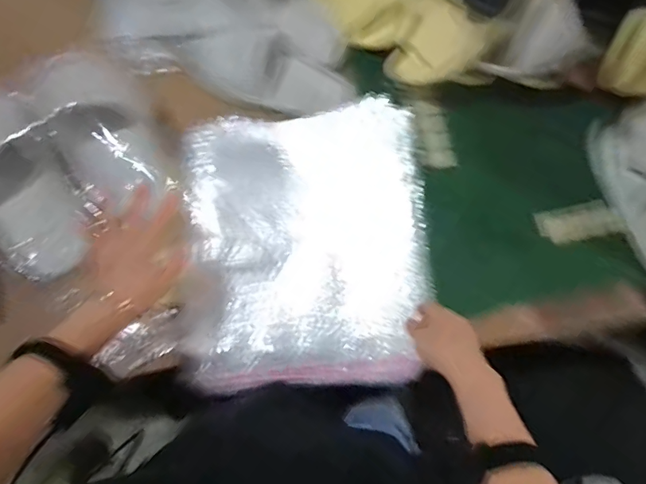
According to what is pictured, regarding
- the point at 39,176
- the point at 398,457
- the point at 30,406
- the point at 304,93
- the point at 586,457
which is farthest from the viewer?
the point at 586,457

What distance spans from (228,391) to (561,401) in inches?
33.32

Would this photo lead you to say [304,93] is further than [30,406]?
Yes

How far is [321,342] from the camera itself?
623mm

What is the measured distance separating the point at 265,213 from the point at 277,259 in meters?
0.073

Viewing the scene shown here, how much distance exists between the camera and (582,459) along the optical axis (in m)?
1.002

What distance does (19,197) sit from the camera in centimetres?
59.4

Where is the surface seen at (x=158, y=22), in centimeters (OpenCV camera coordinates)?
(-28.8, -38.3, 77.3)

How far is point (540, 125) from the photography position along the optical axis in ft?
2.455

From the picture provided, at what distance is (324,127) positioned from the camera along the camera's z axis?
2.255 ft

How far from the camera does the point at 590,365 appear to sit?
104.6 cm

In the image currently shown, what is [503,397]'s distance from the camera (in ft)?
1.386

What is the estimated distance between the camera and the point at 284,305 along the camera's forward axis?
2.088 ft

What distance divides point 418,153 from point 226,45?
358 millimetres

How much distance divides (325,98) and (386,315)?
1.349 feet

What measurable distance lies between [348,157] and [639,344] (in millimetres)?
850

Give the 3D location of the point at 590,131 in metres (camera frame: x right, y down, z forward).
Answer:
(0.440, -0.182, 0.729)

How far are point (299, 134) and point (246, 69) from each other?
0.139 metres

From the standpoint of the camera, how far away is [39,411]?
425 millimetres

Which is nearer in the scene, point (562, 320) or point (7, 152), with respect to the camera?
point (7, 152)

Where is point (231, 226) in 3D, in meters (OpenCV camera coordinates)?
(-0.135, -0.023, 0.651)

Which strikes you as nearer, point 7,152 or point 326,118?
point 7,152

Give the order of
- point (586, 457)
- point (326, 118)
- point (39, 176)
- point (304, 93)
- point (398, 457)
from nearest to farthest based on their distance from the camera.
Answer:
point (398, 457) → point (39, 176) → point (326, 118) → point (304, 93) → point (586, 457)
